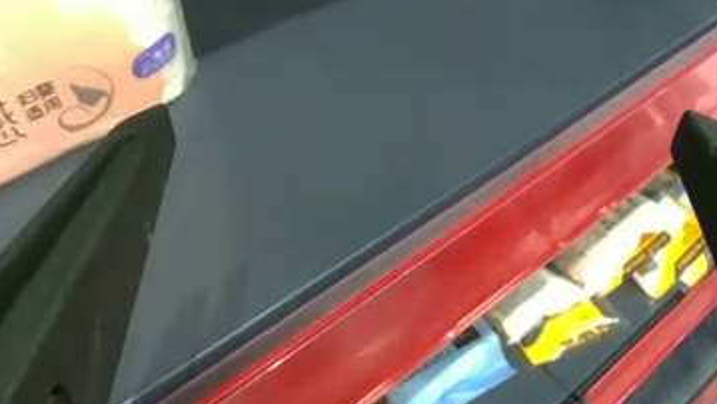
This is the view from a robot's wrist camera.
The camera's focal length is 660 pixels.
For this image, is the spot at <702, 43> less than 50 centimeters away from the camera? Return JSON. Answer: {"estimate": true}
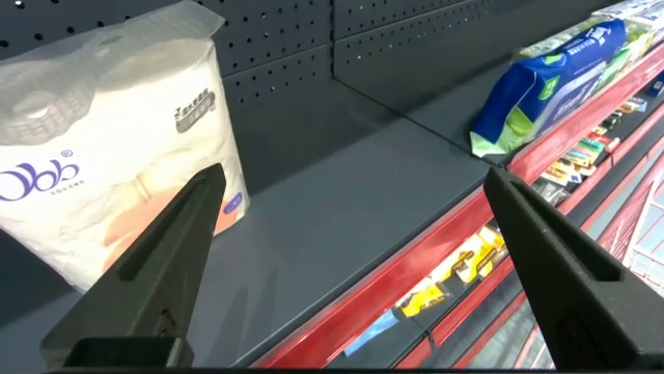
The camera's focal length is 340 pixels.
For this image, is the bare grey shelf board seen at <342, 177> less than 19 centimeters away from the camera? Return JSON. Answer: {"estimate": false}
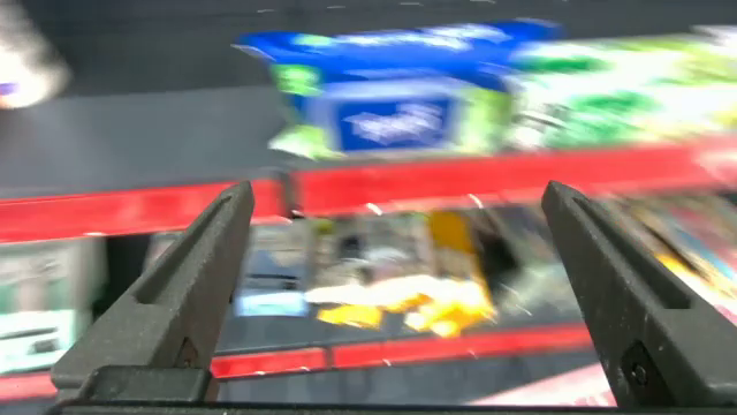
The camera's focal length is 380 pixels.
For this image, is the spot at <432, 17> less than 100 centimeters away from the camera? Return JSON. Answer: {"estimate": true}
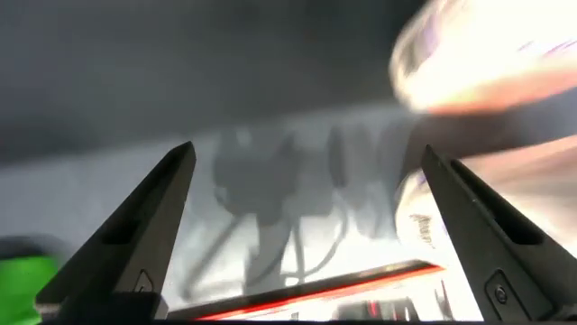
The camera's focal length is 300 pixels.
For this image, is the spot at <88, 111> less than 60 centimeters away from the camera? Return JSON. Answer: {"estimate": true}
